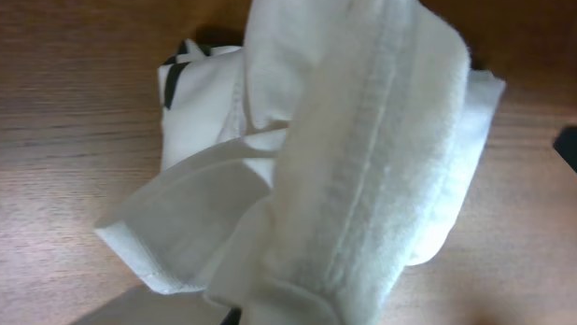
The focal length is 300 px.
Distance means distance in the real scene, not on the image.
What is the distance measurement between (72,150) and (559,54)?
0.348 metres

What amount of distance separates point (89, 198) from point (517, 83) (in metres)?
0.325

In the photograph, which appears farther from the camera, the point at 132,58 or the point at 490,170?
the point at 490,170

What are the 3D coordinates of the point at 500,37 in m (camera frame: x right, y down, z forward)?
(0.146, -0.086, 0.207)

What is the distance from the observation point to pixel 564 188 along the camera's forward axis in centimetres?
27.4

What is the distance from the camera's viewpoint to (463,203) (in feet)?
0.871

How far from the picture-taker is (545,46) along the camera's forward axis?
214 millimetres

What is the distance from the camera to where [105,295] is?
25.4 centimetres

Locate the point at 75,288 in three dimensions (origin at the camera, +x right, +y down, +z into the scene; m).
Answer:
(-0.176, 0.104, 0.247)

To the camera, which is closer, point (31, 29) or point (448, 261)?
point (31, 29)

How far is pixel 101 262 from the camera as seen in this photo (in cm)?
24.0

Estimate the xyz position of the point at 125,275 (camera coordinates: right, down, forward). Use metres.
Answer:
(-0.135, 0.094, 0.248)

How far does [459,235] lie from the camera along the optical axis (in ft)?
0.925

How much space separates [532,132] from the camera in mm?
243

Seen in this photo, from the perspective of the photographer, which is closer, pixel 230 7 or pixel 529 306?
pixel 230 7

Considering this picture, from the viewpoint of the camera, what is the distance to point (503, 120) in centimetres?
23.5

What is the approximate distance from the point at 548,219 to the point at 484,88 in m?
0.179

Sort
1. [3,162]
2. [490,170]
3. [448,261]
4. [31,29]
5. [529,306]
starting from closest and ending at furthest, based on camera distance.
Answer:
[31,29], [3,162], [490,170], [448,261], [529,306]

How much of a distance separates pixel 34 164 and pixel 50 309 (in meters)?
0.137

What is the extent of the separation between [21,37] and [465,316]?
1.496ft

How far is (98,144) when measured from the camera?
200 millimetres

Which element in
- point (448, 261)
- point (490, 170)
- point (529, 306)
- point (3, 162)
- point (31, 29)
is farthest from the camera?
point (529, 306)
